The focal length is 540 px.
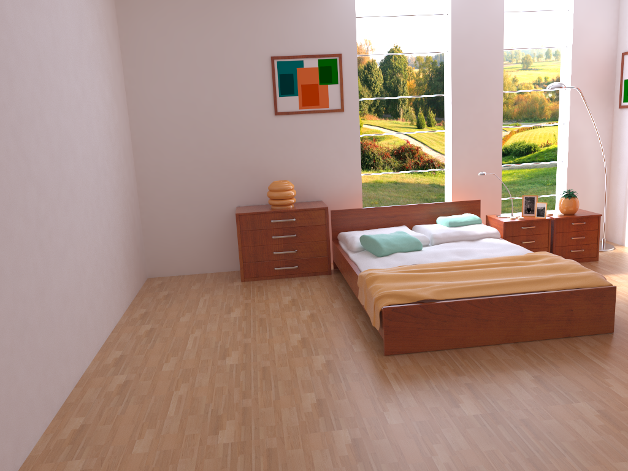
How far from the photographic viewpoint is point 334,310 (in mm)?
3991

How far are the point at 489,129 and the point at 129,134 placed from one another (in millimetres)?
3367

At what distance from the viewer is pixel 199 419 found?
2.59 meters

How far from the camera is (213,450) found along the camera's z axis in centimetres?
233

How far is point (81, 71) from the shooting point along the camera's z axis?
355 centimetres

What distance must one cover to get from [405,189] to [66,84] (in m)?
4.99

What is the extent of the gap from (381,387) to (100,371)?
1.63 metres

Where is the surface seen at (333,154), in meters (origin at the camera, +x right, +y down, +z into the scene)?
(0.19, -0.77, 5.13)

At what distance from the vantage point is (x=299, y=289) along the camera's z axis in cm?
453

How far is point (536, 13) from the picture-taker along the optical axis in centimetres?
684

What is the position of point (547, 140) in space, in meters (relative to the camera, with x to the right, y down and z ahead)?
(3.06, -1.24, 7.11)

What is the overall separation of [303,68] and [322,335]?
259cm

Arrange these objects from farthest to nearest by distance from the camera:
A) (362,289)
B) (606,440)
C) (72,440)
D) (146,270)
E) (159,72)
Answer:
(146,270), (159,72), (362,289), (72,440), (606,440)

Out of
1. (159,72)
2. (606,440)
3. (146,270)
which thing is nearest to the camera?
(606,440)

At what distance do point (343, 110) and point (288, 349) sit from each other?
257 centimetres

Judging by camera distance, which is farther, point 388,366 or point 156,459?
point 388,366

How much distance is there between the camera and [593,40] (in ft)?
17.1

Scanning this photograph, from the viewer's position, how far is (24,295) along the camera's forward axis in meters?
2.45

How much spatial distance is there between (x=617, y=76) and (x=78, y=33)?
189 inches

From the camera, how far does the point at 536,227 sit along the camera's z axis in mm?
4758

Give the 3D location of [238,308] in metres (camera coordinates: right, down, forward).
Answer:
(-0.58, 0.56, 4.13)

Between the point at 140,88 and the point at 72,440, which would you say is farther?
the point at 140,88

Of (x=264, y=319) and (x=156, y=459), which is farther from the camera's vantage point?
(x=264, y=319)
